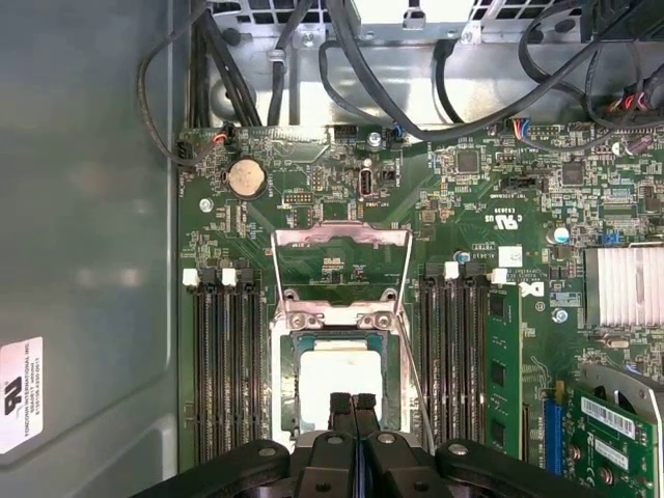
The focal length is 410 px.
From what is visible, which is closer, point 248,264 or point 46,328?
point 46,328

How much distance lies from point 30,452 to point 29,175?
83 millimetres

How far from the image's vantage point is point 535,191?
0.226m

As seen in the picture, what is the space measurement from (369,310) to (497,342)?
66mm

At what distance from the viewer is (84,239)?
0.490 feet

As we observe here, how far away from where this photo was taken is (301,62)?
246 mm

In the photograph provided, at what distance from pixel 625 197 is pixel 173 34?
10.06 inches

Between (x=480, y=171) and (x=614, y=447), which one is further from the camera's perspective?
(x=480, y=171)

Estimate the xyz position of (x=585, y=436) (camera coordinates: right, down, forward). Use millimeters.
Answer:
(120, 86, 191)

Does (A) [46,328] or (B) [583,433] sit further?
(B) [583,433]

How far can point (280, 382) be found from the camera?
22.4cm

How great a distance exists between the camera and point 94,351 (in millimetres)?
155

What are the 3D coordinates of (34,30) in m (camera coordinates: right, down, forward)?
(-0.088, -0.066, 0.121)

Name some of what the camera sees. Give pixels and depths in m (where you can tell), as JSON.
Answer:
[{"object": "cpu", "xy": [340, 385]}, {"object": "green memory module", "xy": [502, 364], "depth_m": 0.202}, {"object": "round coin battery", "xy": [246, 178], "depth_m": 0.224}, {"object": "black cables", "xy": [362, 67]}]

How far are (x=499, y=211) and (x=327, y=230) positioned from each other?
0.314 feet

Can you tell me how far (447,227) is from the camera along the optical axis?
0.227m

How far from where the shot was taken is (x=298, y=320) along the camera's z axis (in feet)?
0.718

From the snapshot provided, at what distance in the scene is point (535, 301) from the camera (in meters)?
0.224
